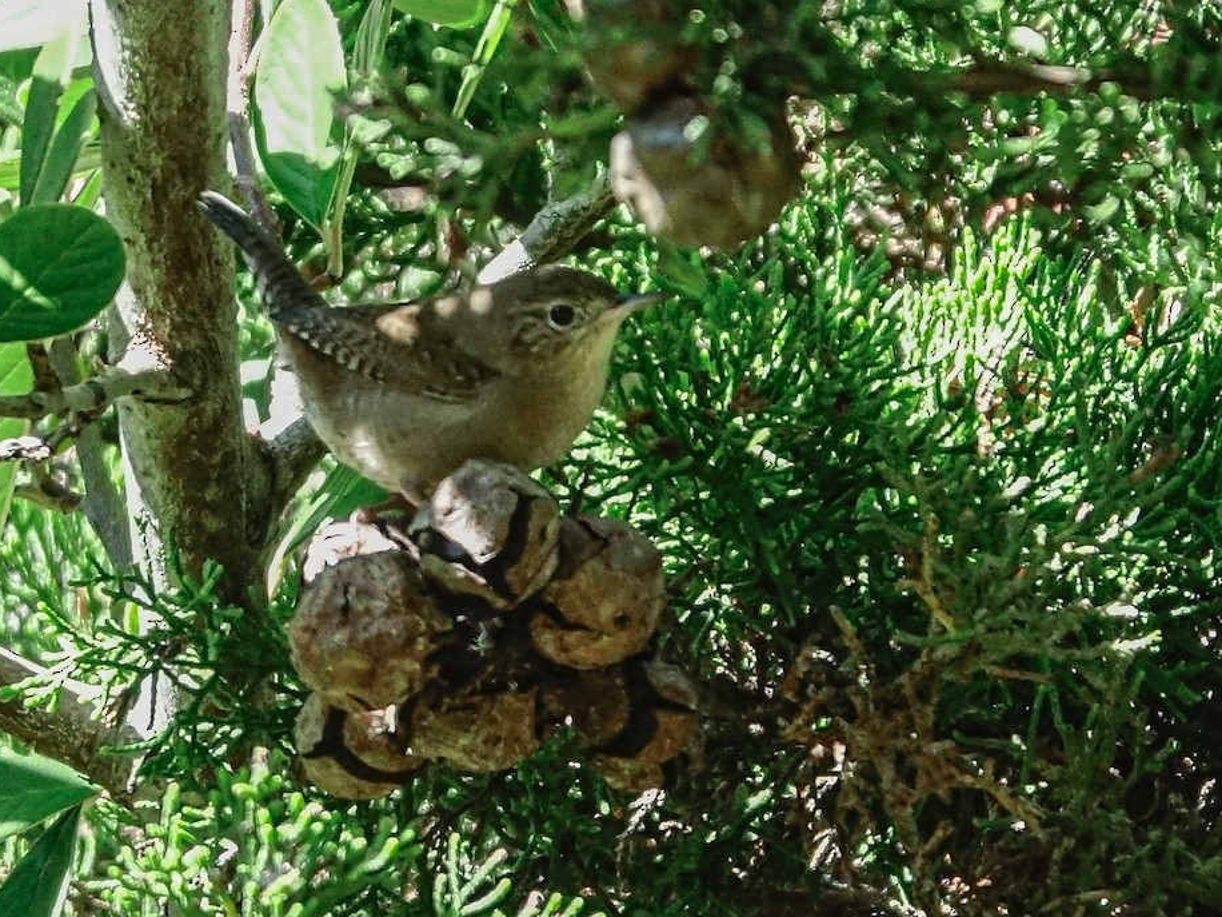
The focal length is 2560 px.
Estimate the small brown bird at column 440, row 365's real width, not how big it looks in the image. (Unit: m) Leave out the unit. 0.051
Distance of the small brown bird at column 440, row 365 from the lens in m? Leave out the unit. 0.647
